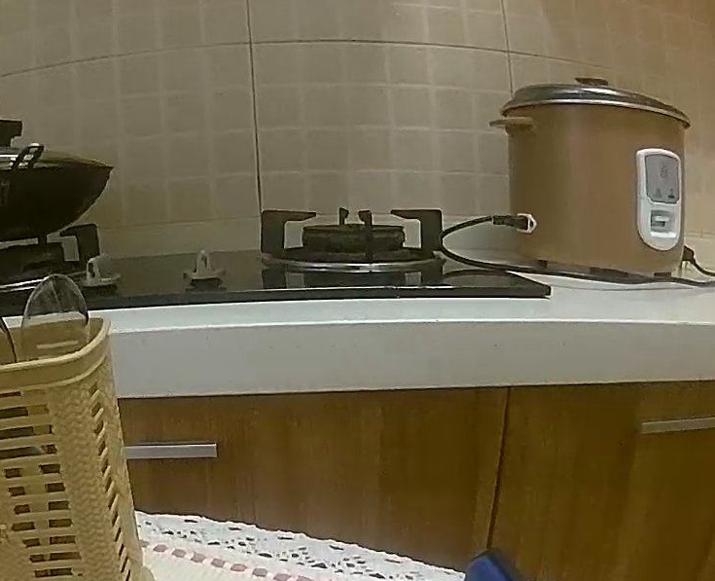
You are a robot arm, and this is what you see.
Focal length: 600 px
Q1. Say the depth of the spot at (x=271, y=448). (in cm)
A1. approx. 43.4cm

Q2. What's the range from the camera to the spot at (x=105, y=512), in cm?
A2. approx. 21.0cm

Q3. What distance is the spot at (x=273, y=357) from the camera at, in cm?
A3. approx. 40.6cm

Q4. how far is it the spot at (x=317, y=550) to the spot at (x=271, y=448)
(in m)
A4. approx. 0.138m

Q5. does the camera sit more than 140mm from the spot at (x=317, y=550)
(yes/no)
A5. yes

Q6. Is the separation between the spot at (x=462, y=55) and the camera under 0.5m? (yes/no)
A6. no

